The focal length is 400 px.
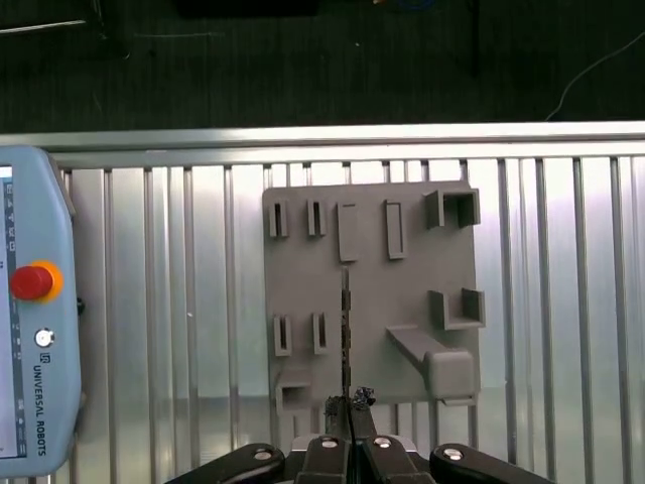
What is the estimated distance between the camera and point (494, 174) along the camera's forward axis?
40.6cm

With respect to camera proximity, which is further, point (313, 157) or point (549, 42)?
point (549, 42)

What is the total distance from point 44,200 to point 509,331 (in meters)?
0.456

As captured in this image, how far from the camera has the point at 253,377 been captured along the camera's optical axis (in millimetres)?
394

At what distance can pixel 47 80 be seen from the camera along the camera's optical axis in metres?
1.181

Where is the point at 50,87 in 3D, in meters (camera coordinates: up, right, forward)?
(0.480, -0.810, 1.182)

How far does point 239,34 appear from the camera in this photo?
120.5 centimetres

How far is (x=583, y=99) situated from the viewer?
1260mm

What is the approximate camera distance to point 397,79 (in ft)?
4.015

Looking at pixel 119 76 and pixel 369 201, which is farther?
pixel 119 76

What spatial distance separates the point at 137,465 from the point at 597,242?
514mm

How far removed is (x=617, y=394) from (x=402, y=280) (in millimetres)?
252

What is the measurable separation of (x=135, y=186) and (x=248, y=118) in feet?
2.857

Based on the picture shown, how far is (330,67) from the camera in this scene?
47.86 inches

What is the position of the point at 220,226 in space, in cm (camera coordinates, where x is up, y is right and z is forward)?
(2.1, -10.0, 39.5)

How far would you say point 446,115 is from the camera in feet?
4.030

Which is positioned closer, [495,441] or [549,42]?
[495,441]

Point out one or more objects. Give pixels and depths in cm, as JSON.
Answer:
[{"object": "grey moulded plastic fixture plate", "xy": [403, 292], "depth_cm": 39.2}, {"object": "pale blue teach pendant", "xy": [30, 304], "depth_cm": 34.8}]
